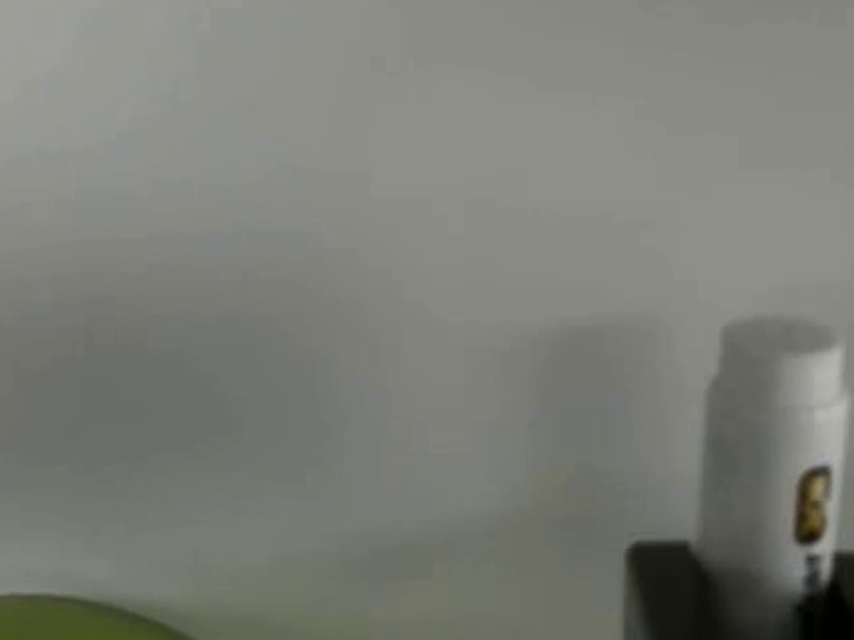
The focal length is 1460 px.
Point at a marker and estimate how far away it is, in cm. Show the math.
Pixel: (765, 535)
Endpoints: (697, 554), (831, 566)
Span in pixels = √((831 - 697)² + (566 - 554)²) = 135 px
Physical span ≈ 1.5 cm
Depth = focal length · physical span / span in pixels = 1460 · 1.5 / 135 = 16.2 cm
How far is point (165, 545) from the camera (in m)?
0.208
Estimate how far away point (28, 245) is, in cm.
18.8
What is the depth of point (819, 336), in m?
0.156
